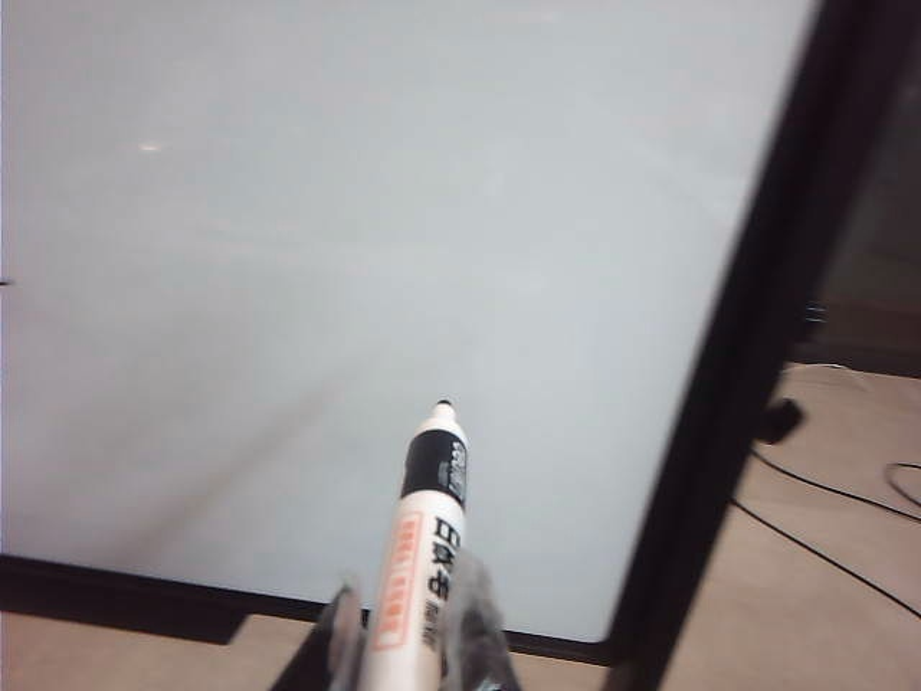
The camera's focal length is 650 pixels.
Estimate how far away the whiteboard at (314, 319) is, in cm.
31.7
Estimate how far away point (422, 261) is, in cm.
30.1
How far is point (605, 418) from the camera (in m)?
0.33
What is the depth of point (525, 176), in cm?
28.1
